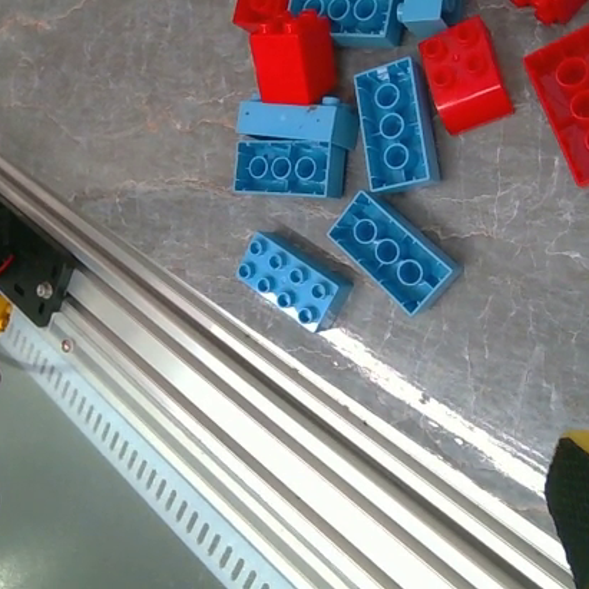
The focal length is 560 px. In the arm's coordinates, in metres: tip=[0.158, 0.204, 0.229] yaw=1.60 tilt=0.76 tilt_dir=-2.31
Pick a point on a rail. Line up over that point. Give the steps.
Rail: pixel (234, 379)
Going straight down, the gripper lands at: (520, 332)
Offset right in the image ≈ -0.177 m
Offset up in the image ≈ -0.041 m
Image right, in the arm's axes = (cos(yaw), sin(yaw)) = (cos(1.60), sin(1.60)) = (-0.029, 1.000)
Image up, in the arm's axes = (-sin(yaw), cos(yaw)) = (-1.000, -0.029)
Move = offset right × image right + offset up × image up = -0.177 × (-0.029, 1.000) + (-0.041) × (-1.000, -0.029) = (0.046, -0.176) m
Target = tip + move = (0.158, 0.204) + (0.046, -0.176) = (0.204, 0.028) m
Distance to move = √(0.046² + (-0.176)²) = 0.182 m
Already lined up (within 0.02 m)? 0.182 ≥ 0.02, so no
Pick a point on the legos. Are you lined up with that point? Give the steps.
Legos: pixel (377, 121)
Going straight down, the gripper lands at: (520, 332)
Offset right in the image ≈ -0.066 m
Offset up in the image ≈ 0.110 m
Image right, in the arm's axes = (cos(yaw), sin(yaw)) = (cos(1.60), sin(1.60)) = (-0.029, 1.000)
Image up, in the arm's axes = (-sin(yaw), cos(yaw)) = (-1.000, -0.029)
Move = offset right × image right + offset up × image up = -0.066 × (-0.029, 1.000) + 0.110 × (-1.000, -0.029) = (-0.108, -0.069) m
Target = tip + move = (0.158, 0.204) + (-0.108, -0.069) = (0.050, 0.135) m
Distance to move = √((-0.108)² + (-0.069)²) = 0.128 m
Lined up (within 0.02 m)? 0.128 ≥ 0.02, so no
